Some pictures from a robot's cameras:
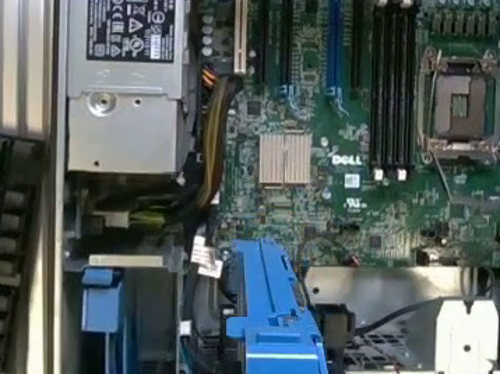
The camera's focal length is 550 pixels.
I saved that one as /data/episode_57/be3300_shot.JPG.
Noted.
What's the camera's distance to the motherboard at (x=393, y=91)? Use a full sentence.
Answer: The motherboard at (x=393, y=91) appears at a camera distance of 48.2 cm.
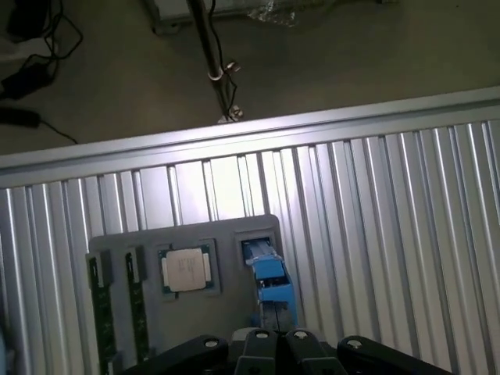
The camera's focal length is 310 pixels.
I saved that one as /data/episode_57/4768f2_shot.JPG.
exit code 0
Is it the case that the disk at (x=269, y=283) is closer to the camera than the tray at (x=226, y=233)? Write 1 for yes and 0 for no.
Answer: 1
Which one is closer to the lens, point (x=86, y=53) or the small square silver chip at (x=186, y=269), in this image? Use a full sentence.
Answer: Of point (x=86, y=53) and the small square silver chip at (x=186, y=269), nearest the camera position is the small square silver chip at (x=186, y=269).
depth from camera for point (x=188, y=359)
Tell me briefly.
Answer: Point (x=188, y=359) has a depth from the camera of 9.2 cm.
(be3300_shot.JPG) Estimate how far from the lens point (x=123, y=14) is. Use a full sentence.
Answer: Relative to the camera, point (x=123, y=14) sits at a depth of 31.5 cm.
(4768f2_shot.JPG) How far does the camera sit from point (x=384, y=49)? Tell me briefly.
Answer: The distance between the lens and point (x=384, y=49) is 120.4 cm.
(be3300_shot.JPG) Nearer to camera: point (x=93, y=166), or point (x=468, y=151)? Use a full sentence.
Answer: Of point (x=93, y=166) and point (x=468, y=151), the lower depth value goes to point (x=93, y=166).
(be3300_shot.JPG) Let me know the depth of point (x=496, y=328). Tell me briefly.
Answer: Along the camera's viewing axis, point (x=496, y=328) is 42.0 cm out.
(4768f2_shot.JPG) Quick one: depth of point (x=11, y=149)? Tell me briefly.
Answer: Point (x=11, y=149) appears at a camera distance of 116.8 cm.
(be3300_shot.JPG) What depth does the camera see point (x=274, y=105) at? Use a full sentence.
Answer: From where the picture was taken, point (x=274, y=105) is about 47.5 cm away.
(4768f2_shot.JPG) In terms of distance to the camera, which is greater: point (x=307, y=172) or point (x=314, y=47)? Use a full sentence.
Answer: Of point (x=307, y=172) and point (x=314, y=47), the camera is farther from point (x=314, y=47).
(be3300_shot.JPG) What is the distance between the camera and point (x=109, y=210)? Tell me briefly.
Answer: The camera is separated from point (x=109, y=210) by 38.3 cm.
